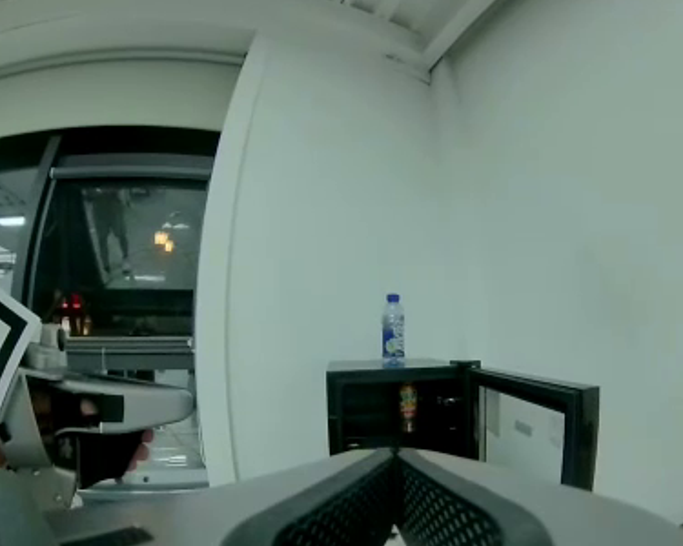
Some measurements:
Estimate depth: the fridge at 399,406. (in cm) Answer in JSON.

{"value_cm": 76.4}

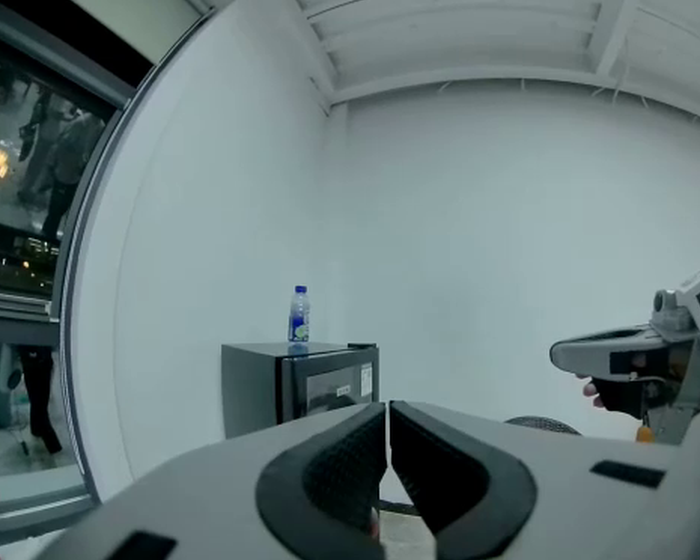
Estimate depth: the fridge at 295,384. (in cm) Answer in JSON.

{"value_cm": 48.9}

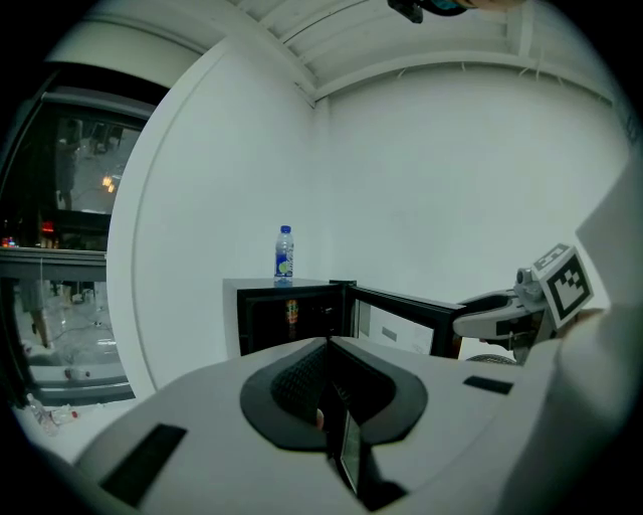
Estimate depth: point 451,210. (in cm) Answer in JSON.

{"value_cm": 62.8}

